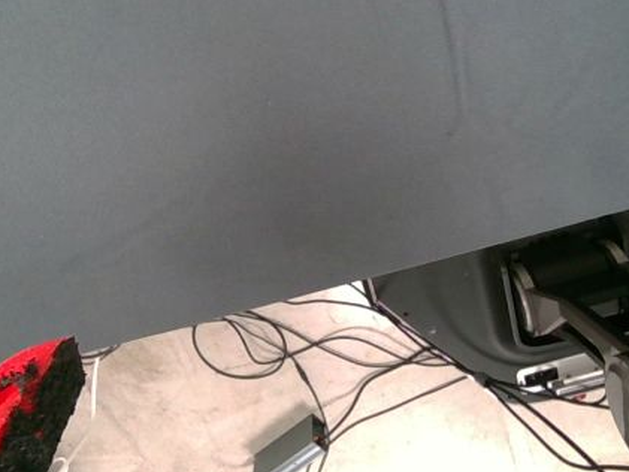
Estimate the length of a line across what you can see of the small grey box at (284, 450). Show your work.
Physical span ≈ 10.9 cm
Opposite edges: (276, 438), (298, 469)
Span in the image = √((298 − 276)² + (469 − 438)²) = 38 px
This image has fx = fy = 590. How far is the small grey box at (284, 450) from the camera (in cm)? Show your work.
Distance = focal length × physical span / span in the image = 590 × 10.9 / 38 = 169.2 cm
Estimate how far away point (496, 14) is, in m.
0.266
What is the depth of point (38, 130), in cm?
28.0
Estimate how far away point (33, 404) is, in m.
0.081
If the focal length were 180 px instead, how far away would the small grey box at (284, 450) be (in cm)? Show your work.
Distance = focal length × physical span / span in the image = 180 × 10.9 / 38 = 51.6 cm
